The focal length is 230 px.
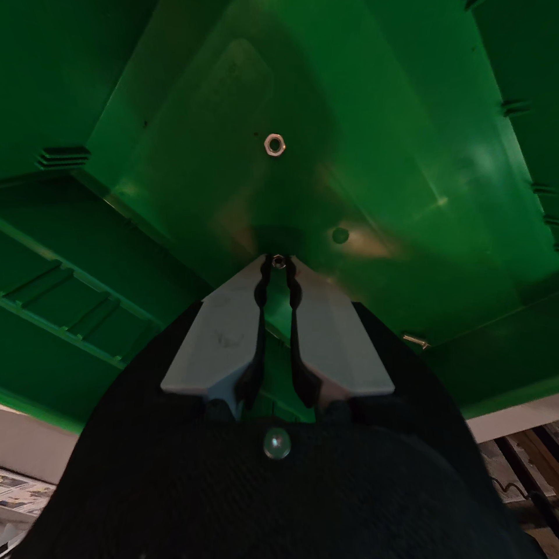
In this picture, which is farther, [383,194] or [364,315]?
[383,194]

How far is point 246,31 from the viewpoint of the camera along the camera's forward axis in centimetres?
9.9

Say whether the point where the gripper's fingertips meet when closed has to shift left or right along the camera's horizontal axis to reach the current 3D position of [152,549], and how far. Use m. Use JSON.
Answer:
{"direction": "left", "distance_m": 0.020}

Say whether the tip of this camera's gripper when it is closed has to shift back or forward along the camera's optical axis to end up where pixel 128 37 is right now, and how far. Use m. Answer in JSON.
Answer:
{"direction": "back", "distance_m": 0.055}

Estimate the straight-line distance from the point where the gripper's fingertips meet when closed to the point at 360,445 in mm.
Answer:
116

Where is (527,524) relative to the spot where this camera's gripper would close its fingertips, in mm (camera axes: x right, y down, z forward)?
(1892, 1884, 1635)

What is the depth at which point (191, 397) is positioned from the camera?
62mm

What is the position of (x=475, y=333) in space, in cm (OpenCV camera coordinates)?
(14.9, 4.1, 17.9)

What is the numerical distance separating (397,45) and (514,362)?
0.636ft

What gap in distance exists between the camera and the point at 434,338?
0.190 metres

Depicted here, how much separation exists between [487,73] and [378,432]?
0.149m

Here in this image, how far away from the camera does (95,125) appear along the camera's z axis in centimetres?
12.0

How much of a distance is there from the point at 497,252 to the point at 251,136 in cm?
16.2

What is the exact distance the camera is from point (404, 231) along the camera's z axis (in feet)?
0.466

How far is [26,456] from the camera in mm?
380

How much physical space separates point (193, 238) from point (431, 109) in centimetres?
14.3

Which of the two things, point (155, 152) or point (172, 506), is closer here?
point (172, 506)

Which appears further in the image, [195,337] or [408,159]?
[408,159]

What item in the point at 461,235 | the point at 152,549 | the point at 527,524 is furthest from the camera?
the point at 527,524

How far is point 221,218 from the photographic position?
0.144 m

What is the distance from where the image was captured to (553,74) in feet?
0.276

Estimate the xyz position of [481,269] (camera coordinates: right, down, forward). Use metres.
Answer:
(0.132, -0.006, 0.153)

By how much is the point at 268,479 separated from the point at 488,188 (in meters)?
0.166

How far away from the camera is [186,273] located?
0.161 metres

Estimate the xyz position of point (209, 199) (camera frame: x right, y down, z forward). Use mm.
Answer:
(-41, -47, 138)

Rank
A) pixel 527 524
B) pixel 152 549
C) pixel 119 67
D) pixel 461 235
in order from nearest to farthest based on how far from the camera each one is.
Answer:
pixel 152 549
pixel 119 67
pixel 461 235
pixel 527 524

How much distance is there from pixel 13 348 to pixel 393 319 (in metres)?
0.206
